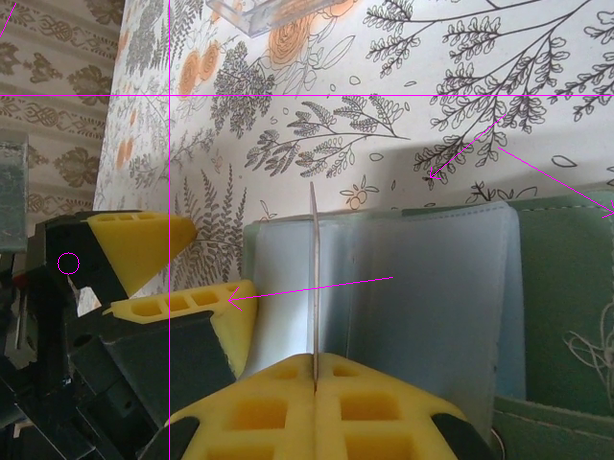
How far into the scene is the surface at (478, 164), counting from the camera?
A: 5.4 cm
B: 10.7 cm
B
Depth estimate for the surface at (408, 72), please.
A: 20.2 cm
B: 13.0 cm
B
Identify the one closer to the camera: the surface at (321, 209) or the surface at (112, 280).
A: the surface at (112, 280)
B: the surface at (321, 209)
B
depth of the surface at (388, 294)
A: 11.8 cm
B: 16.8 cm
A
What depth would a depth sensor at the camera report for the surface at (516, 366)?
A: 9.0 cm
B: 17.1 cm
A
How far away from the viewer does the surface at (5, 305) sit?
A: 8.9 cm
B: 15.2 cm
B
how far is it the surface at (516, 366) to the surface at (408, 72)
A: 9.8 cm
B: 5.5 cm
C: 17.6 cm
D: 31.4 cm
A
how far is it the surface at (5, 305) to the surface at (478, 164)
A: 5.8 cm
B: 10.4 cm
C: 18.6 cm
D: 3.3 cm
C
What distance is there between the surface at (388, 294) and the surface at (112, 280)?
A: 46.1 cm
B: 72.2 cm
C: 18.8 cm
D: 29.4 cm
C
